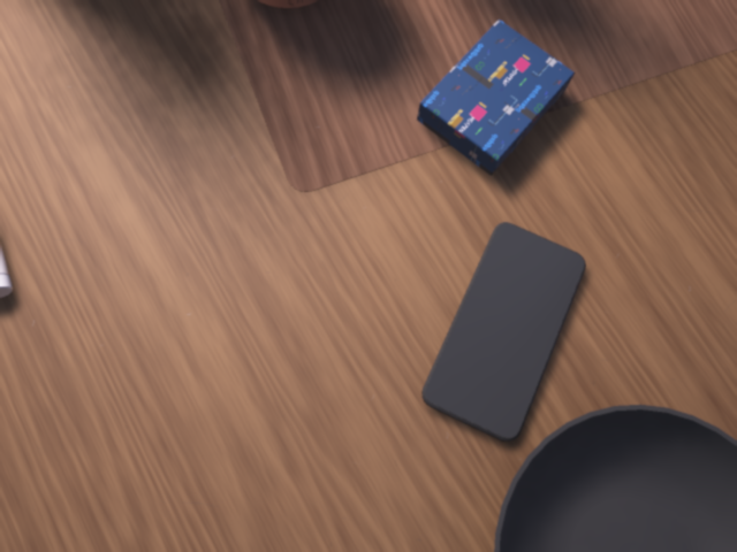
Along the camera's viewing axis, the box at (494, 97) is 499mm out.
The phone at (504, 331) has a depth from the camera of 467mm.
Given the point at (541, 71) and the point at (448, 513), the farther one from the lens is the point at (541, 71).
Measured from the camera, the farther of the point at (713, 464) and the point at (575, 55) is the point at (575, 55).
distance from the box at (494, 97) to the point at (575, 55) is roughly 93mm
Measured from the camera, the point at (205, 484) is 439mm away.
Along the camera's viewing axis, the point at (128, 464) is 441mm out.
